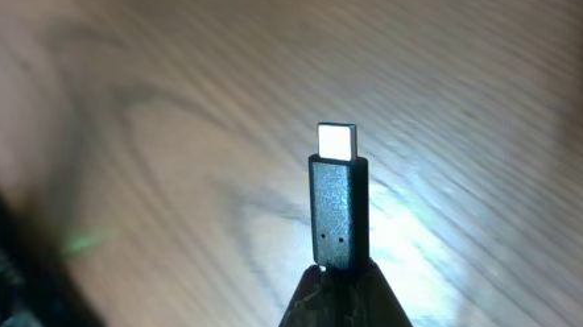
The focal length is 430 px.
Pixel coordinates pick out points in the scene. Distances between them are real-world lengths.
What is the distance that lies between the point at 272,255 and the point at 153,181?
10.0 centimetres

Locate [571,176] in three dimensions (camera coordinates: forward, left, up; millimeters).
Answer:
(154, -107, -5)

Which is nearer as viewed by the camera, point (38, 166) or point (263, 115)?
point (263, 115)

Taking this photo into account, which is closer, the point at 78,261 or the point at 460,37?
the point at 460,37

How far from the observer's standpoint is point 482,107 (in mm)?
170

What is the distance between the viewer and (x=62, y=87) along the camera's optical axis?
33.1 centimetres

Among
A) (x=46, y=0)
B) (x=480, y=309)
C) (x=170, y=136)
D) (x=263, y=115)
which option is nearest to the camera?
(x=480, y=309)

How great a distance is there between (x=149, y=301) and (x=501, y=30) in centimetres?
27.0

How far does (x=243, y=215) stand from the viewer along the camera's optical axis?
24.8 cm

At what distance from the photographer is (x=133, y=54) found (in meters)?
0.284

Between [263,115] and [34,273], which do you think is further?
[34,273]

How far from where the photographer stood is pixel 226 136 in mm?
248

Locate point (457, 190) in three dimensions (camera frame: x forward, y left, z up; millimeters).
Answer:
(180, -72, -12)

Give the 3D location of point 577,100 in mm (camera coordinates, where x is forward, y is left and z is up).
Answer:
(150, -107, 23)

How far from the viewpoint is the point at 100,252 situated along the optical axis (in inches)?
12.90

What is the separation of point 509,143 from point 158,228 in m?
0.219

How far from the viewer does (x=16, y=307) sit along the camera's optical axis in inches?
13.84

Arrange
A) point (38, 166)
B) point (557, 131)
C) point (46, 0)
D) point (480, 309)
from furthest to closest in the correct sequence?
point (38, 166)
point (46, 0)
point (480, 309)
point (557, 131)

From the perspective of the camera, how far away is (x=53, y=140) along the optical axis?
0.346 meters

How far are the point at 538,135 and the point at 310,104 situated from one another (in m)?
0.105

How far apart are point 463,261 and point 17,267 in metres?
0.344

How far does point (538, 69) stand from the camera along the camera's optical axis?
15.6cm

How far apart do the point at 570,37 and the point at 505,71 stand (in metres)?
0.025
